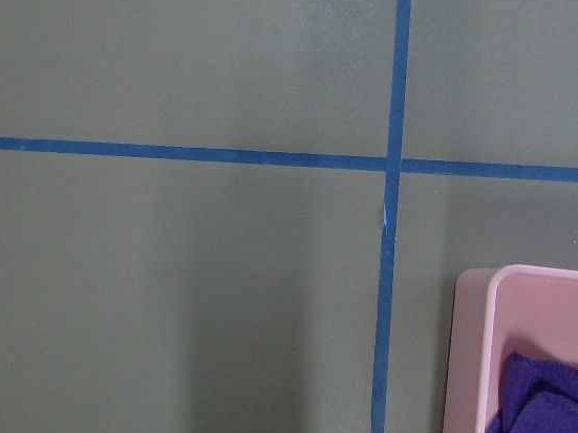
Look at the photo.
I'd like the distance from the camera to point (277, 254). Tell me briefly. The z-distance from the camera to point (277, 254) is 36.0 centimeters.
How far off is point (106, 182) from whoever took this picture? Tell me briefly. Point (106, 182) is at a depth of 37.3 centimeters.
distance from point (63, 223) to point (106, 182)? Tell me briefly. Point (63, 223) and point (106, 182) sit about 4.7 centimeters from each other.
